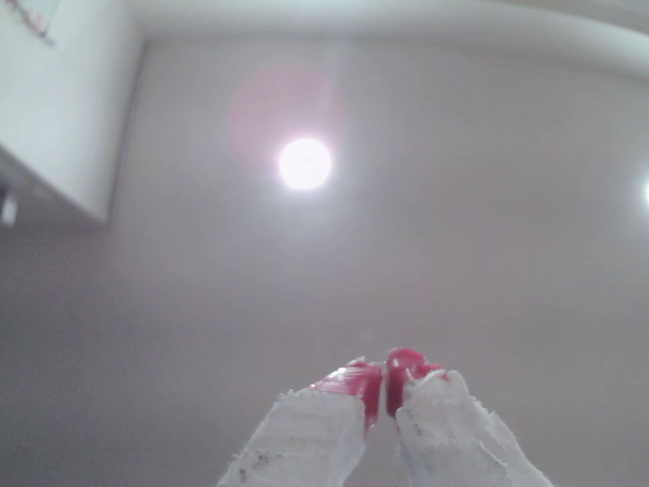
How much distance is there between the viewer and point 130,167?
1.388 meters

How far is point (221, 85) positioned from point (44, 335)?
0.835m

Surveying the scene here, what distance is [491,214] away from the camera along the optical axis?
1324 millimetres

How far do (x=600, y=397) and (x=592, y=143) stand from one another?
2.245ft

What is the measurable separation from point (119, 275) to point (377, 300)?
65.1 cm

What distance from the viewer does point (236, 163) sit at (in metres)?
1.376

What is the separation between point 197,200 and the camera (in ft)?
4.471

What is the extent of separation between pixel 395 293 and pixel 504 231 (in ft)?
1.030

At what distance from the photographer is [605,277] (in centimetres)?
128.0

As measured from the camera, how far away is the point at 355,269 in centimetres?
131.4

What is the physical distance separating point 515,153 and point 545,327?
452 mm

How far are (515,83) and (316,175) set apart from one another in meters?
0.604

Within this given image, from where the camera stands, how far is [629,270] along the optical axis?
1.280 m

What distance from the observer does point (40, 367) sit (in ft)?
4.266

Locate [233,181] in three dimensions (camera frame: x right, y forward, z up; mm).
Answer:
(-226, 1368, 156)

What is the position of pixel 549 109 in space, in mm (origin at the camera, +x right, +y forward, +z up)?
(609, 1371, 370)

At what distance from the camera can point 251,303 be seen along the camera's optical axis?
51.59 inches

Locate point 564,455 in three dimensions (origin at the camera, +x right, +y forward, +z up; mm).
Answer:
(604, 1197, -536)
